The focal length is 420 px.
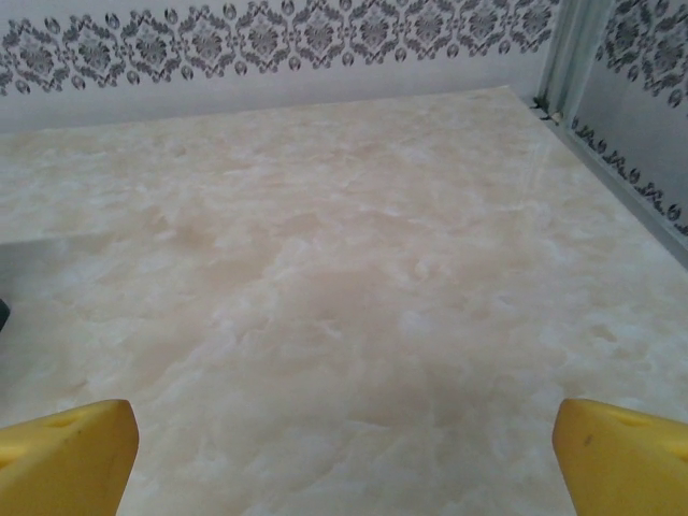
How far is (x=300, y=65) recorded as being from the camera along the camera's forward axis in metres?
0.472

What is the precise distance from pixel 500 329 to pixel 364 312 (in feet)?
0.266

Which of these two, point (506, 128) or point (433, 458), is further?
point (506, 128)

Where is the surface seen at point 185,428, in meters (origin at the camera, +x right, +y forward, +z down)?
(-0.081, 0.214, 0.085)

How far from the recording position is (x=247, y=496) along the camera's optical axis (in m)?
0.190

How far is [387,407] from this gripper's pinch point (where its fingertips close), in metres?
0.132

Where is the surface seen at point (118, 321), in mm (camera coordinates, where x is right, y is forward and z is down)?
(-143, 267, 38)

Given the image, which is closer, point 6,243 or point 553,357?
point 553,357

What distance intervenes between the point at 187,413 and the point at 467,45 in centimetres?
46.7

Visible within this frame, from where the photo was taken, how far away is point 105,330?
0.262 m

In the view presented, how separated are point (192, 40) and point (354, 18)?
6.80 inches

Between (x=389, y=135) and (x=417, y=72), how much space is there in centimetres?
11.9

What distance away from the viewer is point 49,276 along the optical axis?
30.0cm

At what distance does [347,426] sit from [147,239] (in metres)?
0.215

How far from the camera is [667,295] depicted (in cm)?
26.2

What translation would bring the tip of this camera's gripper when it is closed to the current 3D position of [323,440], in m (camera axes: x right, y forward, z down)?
(-0.011, 0.114, 0.052)

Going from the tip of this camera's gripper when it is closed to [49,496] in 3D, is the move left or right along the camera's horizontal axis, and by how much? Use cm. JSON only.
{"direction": "left", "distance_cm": 4.8}

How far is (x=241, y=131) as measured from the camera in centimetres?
44.6

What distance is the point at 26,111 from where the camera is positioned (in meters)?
0.472

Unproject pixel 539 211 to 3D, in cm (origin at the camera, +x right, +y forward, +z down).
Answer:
(15.2, 32.8, -4.0)

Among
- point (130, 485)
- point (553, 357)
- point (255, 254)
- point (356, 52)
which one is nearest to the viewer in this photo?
point (130, 485)

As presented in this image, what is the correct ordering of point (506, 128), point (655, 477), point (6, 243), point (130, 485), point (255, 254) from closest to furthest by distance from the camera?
1. point (655, 477)
2. point (130, 485)
3. point (255, 254)
4. point (6, 243)
5. point (506, 128)

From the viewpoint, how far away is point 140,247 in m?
0.318

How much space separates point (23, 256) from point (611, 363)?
0.405m

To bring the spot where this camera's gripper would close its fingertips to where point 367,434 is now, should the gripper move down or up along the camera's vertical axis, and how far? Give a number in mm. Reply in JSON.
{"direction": "down", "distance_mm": 50}

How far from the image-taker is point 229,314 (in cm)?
26.8

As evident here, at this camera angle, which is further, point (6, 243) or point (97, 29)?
point (97, 29)
